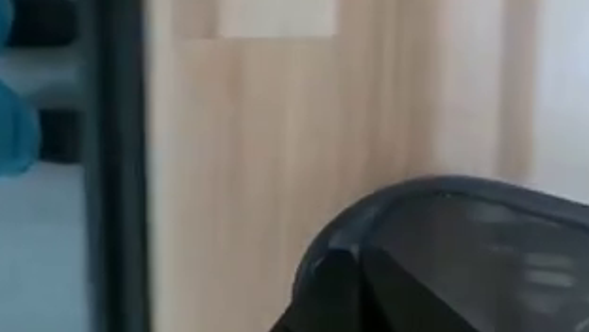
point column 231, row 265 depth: 178 mm
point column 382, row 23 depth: 166 mm
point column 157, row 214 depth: 180 mm
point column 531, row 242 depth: 164 mm
